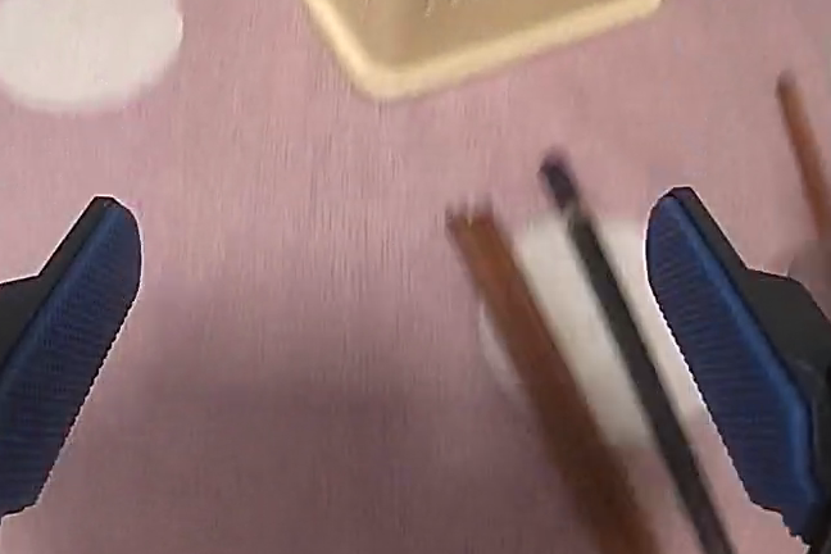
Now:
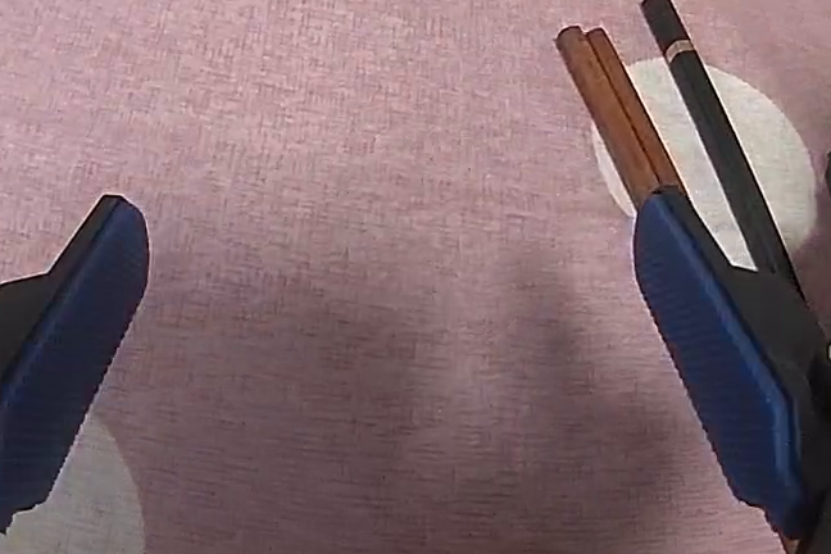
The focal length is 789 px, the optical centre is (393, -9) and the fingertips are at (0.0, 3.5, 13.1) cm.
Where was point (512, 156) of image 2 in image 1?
[400, 348]
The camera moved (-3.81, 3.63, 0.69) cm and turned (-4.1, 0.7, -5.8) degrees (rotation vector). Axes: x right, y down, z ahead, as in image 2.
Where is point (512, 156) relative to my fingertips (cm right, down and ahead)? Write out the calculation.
Same point in image 1: (400, 348)
Lens distortion: significant, but it mostly cancels in the depth
Without the rotation = (400, 348) rotated by (4.1, -0.7, 5.8) degrees = (358, 281)
Parallax in x = 358 - 512 = -154 px
Pixels from centre = 358 - 393 = -35 px
Depth = (focal length * move right - pixels from centre * move ahead) / parallax = (789 * (-3.81) - (-35) * 0.69) / (-154) = (-3006.09 - (-24.15)) / (-154) = -2981.94 / (-154) = 19.4 cm
Right of the camera = (x - centre x) * depth / focal length = (512 - 393) * 19.4 / 789 = 2.9 cm
Down from the camera = (y - centre y) * depth / focal length = (156 - (-9)) * 19.4 / 789 = 4.1 cm
Offset = (right, down, depth) - fingertips = (2.9, 4.1, 19.4) - (0.0, 3.5, 13.1) = (2.9, 0.6, 6.3) cm
Would closing now pinch that exact spot? no
